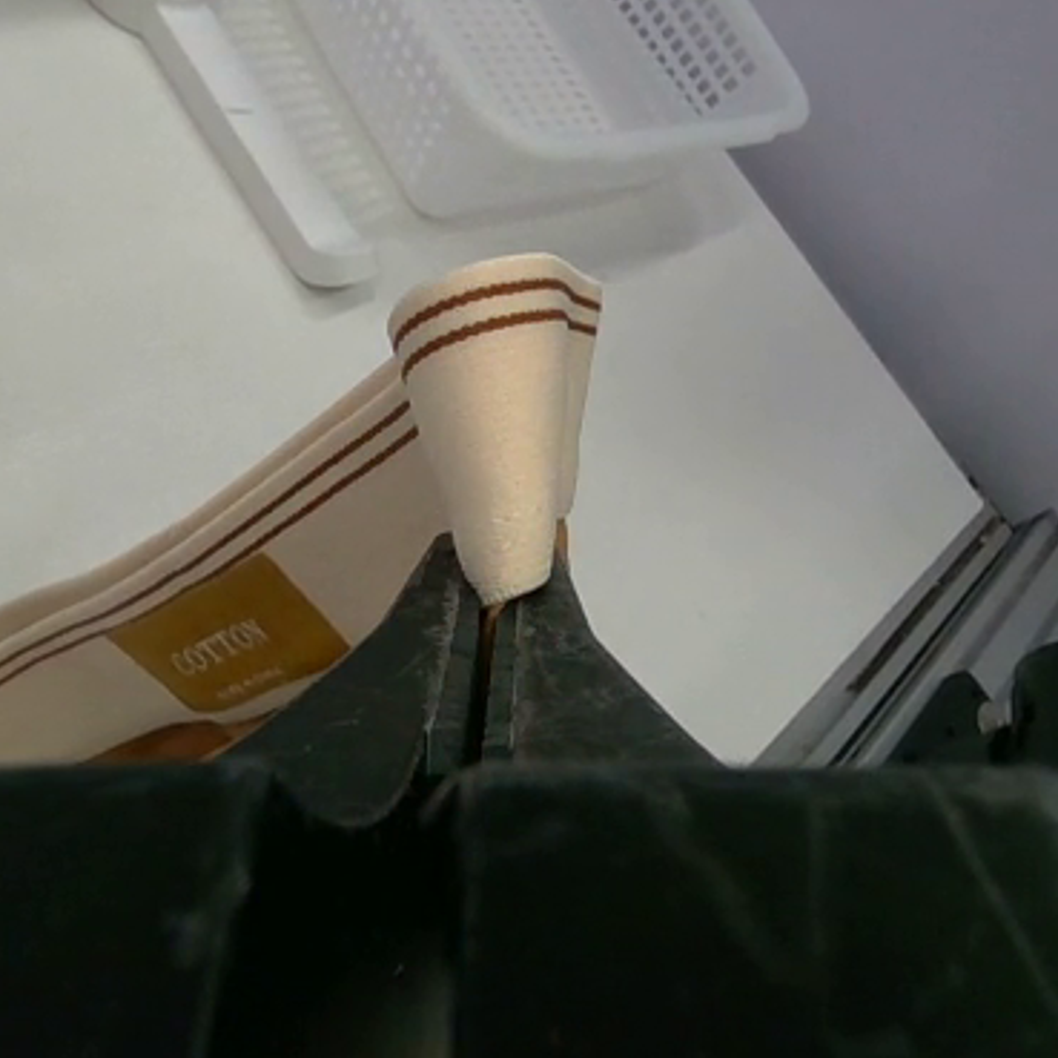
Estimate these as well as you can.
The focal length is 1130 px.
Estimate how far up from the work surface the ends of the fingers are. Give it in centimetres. Around 26.4 centimeters.
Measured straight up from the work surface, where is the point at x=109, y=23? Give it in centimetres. Around 0.0 centimeters.
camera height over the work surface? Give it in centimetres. Around 37.9 centimeters.
